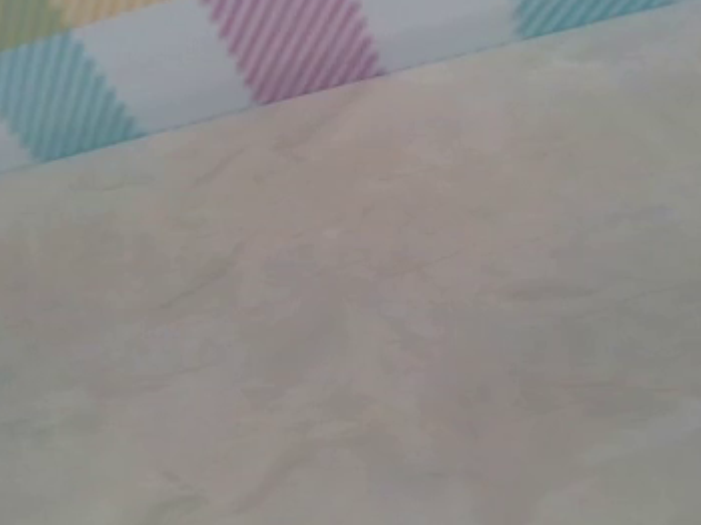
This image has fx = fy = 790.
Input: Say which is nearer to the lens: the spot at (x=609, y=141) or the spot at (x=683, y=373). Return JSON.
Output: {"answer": "spot at (x=683, y=373)"}
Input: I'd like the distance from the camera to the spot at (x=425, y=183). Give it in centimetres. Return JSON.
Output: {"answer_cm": 42.7}
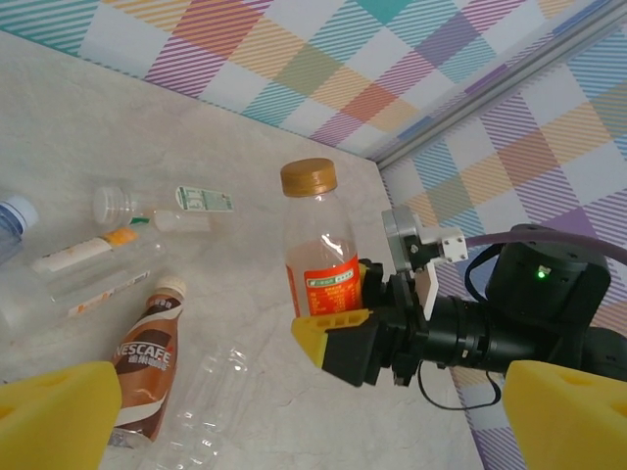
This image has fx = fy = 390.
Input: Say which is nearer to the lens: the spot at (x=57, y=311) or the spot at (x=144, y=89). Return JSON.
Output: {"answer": "spot at (x=57, y=311)"}
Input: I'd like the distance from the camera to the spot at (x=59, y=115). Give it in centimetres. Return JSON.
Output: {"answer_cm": 43.2}
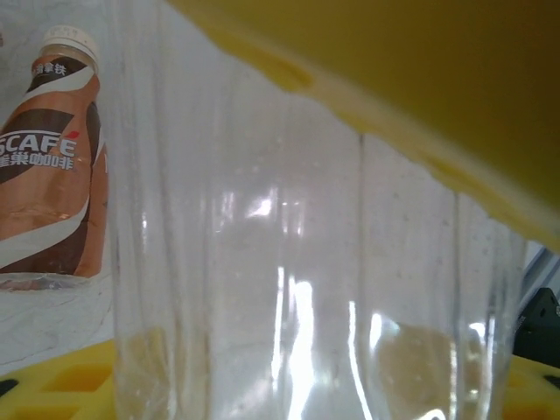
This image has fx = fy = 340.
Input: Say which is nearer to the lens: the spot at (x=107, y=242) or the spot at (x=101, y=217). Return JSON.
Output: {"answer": "spot at (x=101, y=217)"}
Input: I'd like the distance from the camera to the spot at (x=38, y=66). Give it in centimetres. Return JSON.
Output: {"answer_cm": 20.3}
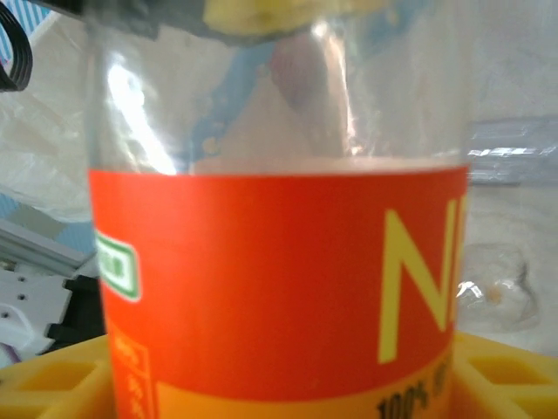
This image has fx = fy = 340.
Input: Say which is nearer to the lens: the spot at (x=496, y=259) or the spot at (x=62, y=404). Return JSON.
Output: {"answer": "spot at (x=62, y=404)"}
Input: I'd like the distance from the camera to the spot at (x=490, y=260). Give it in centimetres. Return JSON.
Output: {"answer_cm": 27.7}
